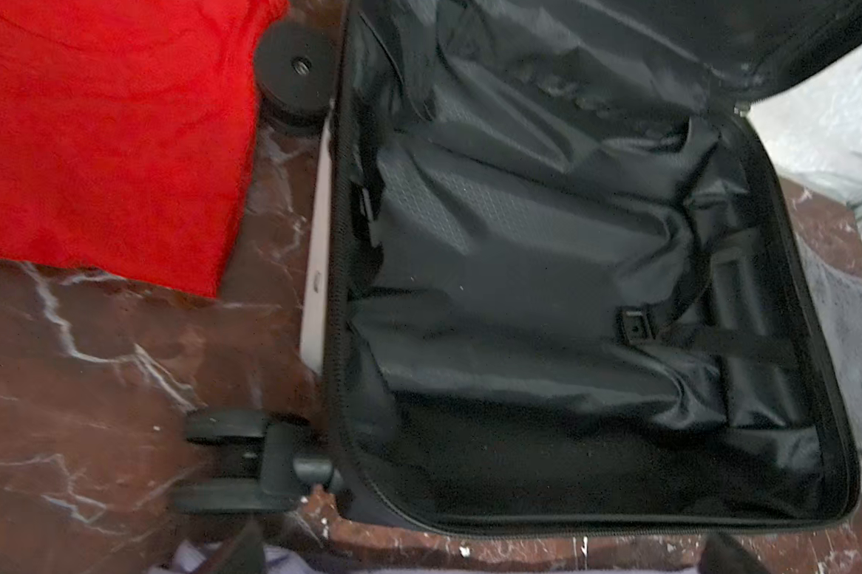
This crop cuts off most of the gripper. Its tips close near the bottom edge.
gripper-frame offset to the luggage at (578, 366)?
The hand-frame displacement from the fingertips to the luggage at (578, 366) is 7.3 cm right, 12.2 cm down and 22.8 cm forward.
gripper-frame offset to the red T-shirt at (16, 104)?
Shift 23.9 cm left, 4.8 cm up and 21.3 cm forward.
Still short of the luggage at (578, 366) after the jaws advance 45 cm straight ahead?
Nope.
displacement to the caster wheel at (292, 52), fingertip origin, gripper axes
11.7 cm left, 6.6 cm up and 29.0 cm forward.
